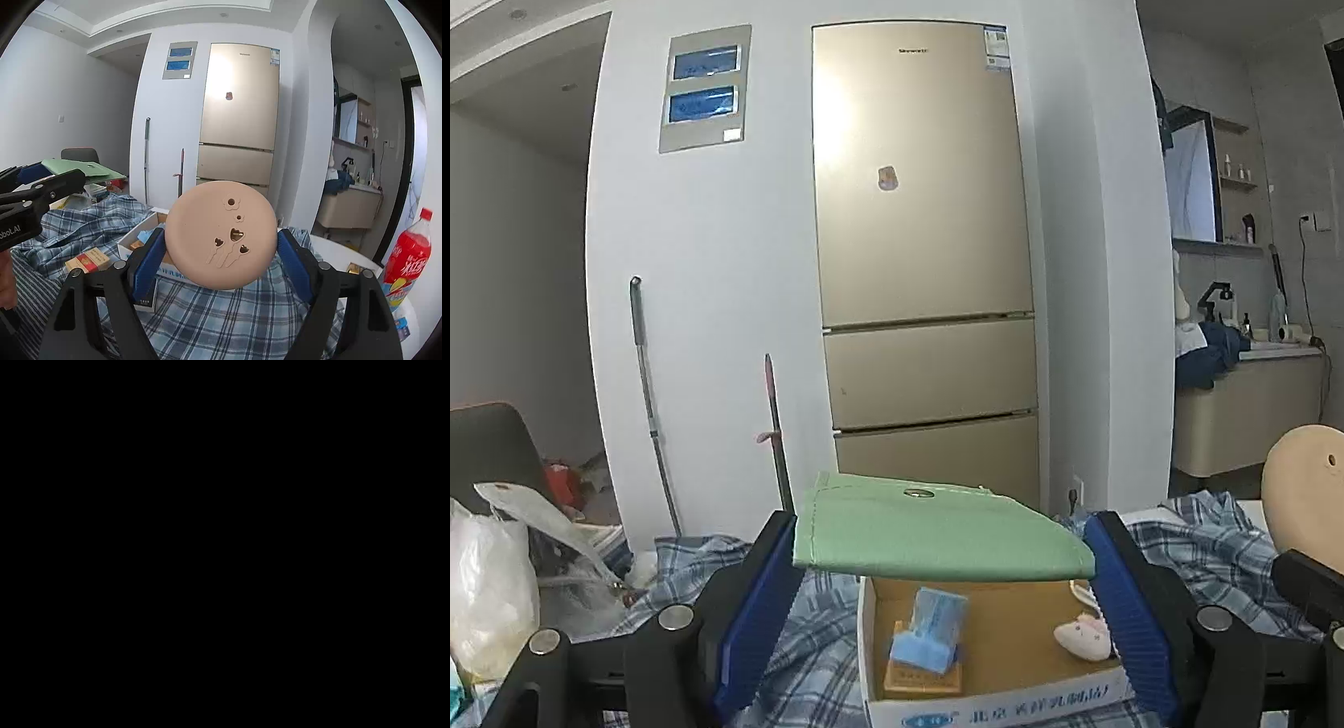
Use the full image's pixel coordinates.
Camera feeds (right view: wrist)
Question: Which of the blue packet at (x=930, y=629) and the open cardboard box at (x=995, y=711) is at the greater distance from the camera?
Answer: Farther: the blue packet

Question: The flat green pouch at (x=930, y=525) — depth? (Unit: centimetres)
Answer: Roughly 11.1 centimetres.

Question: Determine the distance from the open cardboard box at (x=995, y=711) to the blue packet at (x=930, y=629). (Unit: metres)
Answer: Close to 0.076 metres.

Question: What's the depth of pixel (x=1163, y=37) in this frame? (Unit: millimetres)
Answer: It's 1639 millimetres away.

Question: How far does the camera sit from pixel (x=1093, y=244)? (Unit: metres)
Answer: Maybe 1.358 metres.

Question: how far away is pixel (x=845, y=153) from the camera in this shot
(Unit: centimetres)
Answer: That's 112.1 centimetres.

